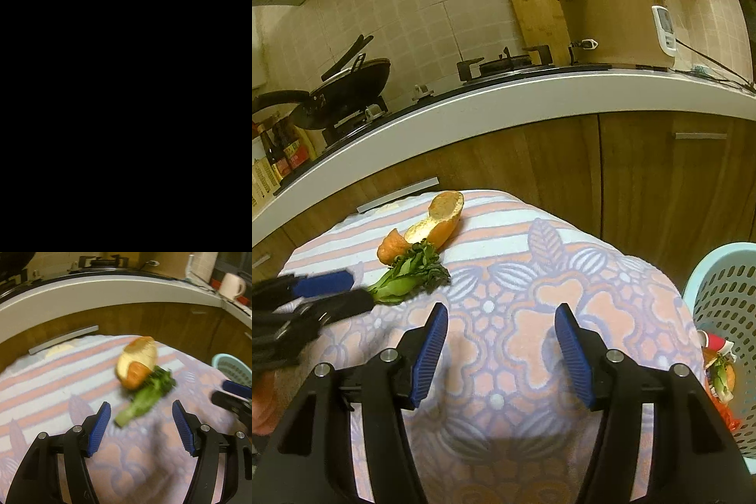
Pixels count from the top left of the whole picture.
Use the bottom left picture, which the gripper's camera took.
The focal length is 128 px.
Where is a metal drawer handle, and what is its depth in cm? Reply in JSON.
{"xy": [63, 339], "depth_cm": 19.4}
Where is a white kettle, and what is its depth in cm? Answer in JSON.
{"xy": [231, 286], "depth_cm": 61.7}
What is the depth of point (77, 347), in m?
0.191
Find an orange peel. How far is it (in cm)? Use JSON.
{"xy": [137, 365], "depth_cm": 15.0}
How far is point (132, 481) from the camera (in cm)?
9.5
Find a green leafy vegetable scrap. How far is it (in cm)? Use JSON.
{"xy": [142, 400], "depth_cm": 14.2}
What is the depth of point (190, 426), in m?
0.078
